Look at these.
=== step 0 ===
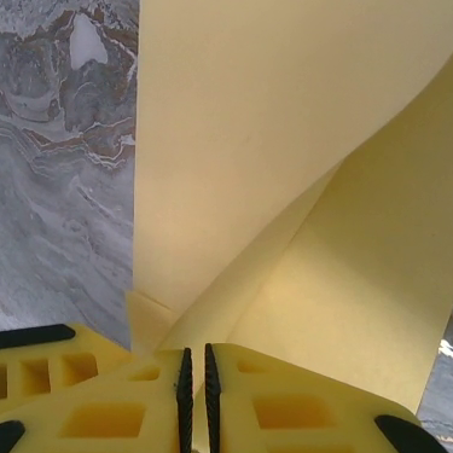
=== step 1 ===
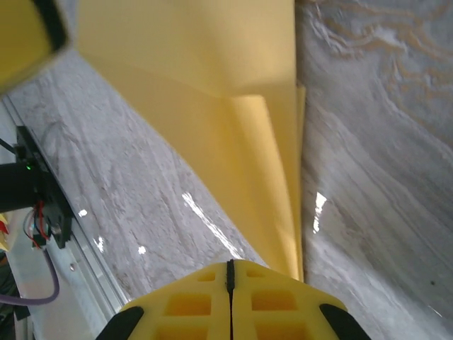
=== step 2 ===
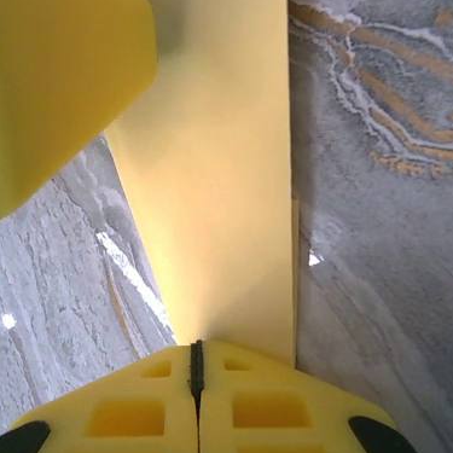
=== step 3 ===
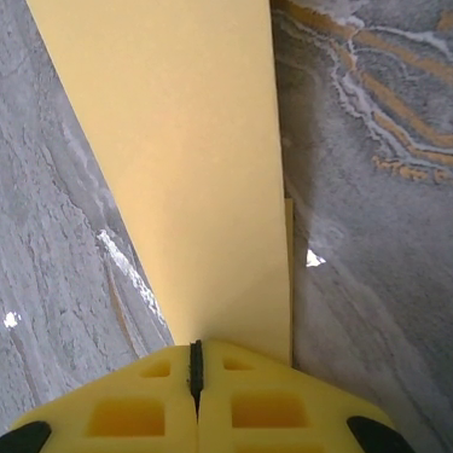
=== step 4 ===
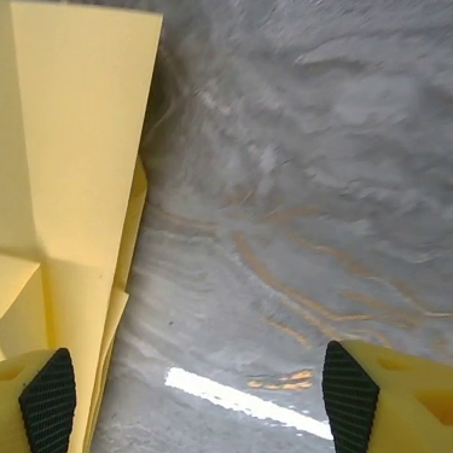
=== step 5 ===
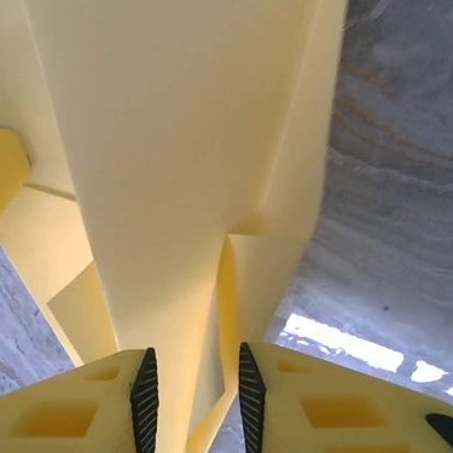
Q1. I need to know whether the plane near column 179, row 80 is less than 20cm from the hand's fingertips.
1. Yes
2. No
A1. 1

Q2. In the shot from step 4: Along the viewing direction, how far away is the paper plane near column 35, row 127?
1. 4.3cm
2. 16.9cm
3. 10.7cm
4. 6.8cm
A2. 2

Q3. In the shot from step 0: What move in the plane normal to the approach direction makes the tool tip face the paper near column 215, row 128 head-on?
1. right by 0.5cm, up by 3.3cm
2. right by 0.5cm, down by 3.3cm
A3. 1

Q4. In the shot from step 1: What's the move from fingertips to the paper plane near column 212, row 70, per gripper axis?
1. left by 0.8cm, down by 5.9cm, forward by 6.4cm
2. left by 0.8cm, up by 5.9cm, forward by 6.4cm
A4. 2

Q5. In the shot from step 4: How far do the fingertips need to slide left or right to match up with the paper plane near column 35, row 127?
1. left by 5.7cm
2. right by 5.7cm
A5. 1

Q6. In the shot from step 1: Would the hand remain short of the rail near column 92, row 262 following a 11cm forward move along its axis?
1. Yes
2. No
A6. 1

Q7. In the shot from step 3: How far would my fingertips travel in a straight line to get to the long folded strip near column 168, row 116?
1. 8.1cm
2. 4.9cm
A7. 2

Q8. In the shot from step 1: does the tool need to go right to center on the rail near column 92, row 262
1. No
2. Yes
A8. 1

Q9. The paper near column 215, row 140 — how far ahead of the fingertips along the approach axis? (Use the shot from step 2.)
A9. 1.1cm

